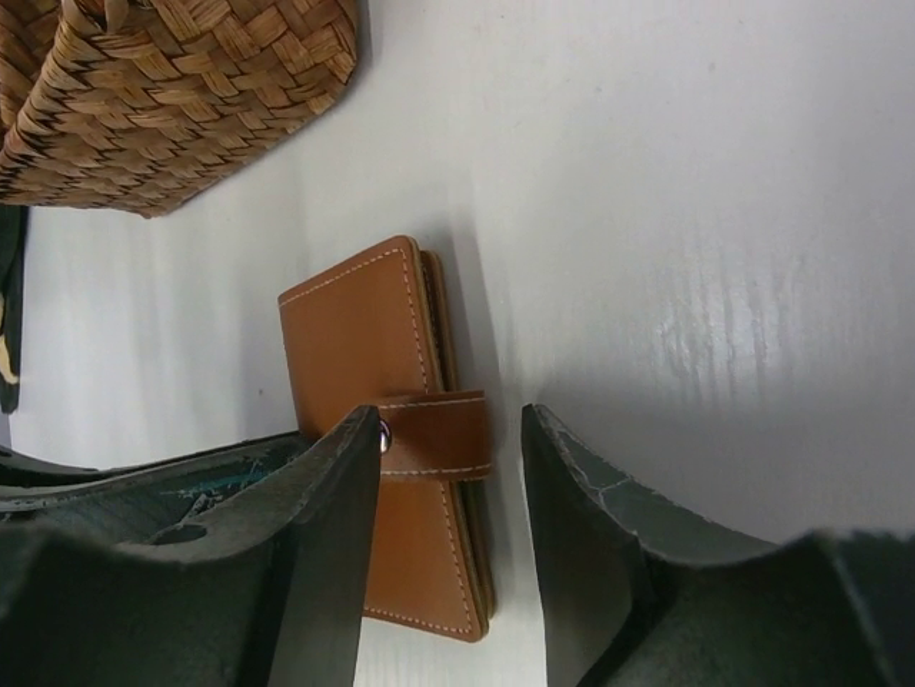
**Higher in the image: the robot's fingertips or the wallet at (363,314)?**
the wallet at (363,314)

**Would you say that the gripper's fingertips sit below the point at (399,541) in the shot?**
no

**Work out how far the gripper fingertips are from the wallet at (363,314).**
~4.2 cm

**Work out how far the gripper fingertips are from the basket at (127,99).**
~13.0 cm

